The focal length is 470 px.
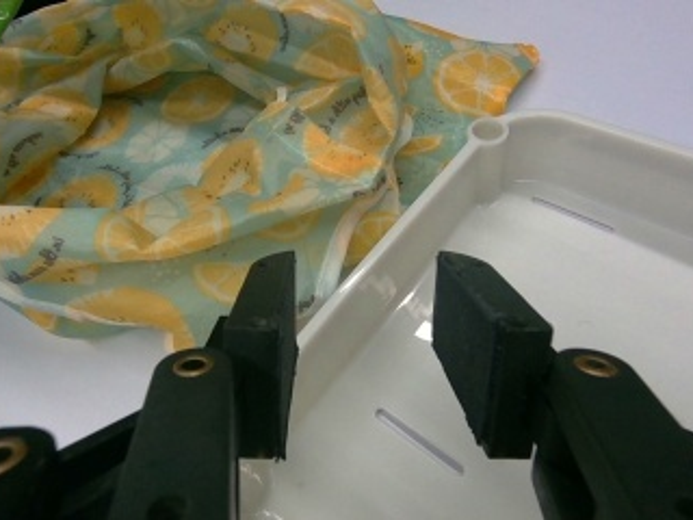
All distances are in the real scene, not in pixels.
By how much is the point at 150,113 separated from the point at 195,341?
0.639 ft

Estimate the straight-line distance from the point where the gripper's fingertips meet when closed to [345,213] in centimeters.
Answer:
7.8

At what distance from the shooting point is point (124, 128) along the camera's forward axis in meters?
0.298

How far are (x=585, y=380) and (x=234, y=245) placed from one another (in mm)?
133

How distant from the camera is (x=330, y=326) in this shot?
0.525 feet

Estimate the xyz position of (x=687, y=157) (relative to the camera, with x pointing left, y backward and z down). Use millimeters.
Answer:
(-124, -176, -38)

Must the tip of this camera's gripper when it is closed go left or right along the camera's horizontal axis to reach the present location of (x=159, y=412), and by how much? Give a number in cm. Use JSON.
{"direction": "left", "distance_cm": 2.8}

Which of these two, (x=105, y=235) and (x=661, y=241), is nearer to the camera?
(x=105, y=235)

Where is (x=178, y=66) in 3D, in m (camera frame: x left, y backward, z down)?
(0.102, -0.279, -0.117)

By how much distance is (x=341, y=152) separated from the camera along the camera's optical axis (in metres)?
0.189

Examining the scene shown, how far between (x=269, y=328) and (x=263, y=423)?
0.052 ft

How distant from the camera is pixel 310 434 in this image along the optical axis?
16.9 centimetres

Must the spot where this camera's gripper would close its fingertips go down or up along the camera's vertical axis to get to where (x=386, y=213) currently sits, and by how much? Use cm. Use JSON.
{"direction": "up", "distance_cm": 2.6}

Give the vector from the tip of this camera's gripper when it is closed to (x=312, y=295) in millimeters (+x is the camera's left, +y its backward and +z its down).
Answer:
(17, -66, 7)

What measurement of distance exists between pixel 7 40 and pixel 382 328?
29.0 centimetres

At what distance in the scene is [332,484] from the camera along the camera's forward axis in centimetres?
15.9

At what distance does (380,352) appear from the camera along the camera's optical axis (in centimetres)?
18.4

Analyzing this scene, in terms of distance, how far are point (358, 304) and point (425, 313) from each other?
0.035 metres

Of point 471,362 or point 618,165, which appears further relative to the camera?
point 618,165

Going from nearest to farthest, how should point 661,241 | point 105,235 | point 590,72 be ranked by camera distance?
1. point 105,235
2. point 661,241
3. point 590,72

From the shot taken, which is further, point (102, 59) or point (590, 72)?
point (102, 59)

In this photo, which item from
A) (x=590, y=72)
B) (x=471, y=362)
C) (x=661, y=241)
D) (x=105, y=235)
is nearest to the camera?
(x=471, y=362)

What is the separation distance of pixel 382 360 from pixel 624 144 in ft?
0.412

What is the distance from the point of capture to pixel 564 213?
210 mm

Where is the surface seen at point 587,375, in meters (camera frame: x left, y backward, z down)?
(-0.033, -0.066, 0.016)

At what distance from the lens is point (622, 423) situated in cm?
5.7

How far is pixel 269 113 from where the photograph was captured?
0.205 metres
